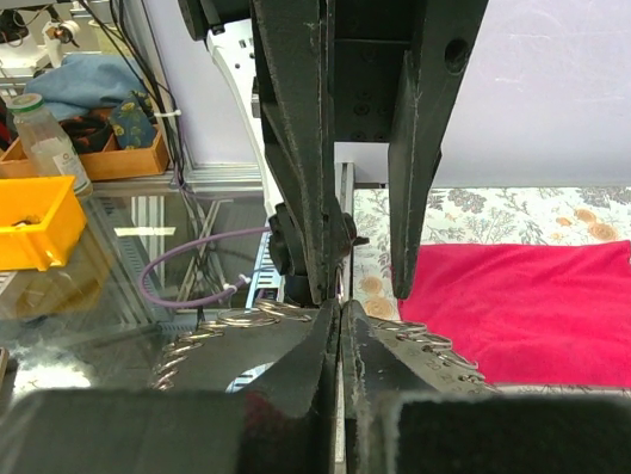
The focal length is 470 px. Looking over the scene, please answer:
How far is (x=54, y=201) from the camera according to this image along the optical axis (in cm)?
65.3

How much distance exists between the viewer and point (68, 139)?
0.748m

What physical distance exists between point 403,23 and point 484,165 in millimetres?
690

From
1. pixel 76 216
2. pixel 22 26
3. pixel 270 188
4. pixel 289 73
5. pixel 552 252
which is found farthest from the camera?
pixel 22 26

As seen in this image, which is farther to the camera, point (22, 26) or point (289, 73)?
point (22, 26)

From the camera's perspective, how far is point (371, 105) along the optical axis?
18.6 cm

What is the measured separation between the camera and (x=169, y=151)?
80.2cm

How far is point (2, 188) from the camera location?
0.702 m

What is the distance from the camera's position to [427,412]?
33mm

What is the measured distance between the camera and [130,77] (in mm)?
932

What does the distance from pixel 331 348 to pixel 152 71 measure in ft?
2.335

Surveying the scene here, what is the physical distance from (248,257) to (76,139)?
15.08 inches

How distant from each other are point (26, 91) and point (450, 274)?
0.839 metres

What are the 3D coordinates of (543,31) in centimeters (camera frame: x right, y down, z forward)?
(32.1, -28.9, 64.2)

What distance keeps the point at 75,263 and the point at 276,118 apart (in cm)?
59.7

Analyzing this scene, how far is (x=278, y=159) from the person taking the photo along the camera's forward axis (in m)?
0.197

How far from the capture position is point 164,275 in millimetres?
642

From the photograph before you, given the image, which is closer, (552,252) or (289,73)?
(289,73)

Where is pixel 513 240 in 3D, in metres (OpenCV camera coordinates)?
(0.278, 0.005, 0.639)

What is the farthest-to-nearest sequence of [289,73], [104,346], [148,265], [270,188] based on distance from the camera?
[148,265] > [104,346] > [270,188] > [289,73]

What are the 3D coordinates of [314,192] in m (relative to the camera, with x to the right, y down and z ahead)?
(0.000, -0.014, 0.149)

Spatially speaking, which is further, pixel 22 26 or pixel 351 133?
pixel 22 26

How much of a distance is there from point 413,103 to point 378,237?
526 millimetres
